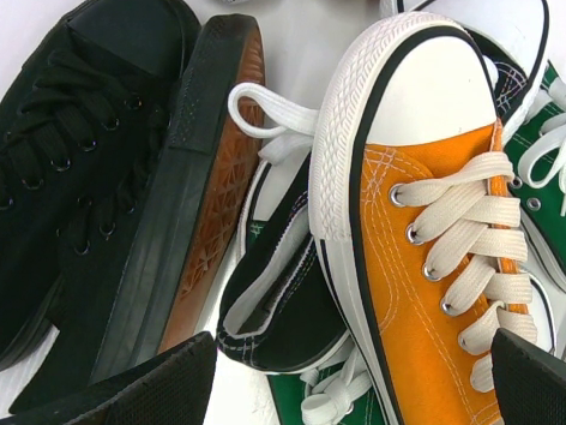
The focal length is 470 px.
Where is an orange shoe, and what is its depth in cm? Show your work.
Location: (415, 216)
Opposite edges: (341, 311), (526, 277)
Size in pixels = √((526 - 341)² + (311 - 277)²) = 188 px
Physical size ≈ 7.9 cm
Distance = focal length · physical size / size in pixels = 470 · 7.9 / 188 = 19.8 cm
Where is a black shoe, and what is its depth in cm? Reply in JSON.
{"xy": [66, 135], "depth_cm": 23.5}
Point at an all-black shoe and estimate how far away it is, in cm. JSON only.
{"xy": [140, 252], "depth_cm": 21.3}
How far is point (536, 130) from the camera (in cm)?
27.7
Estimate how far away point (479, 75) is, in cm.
18.1
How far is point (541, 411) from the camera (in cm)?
10.7
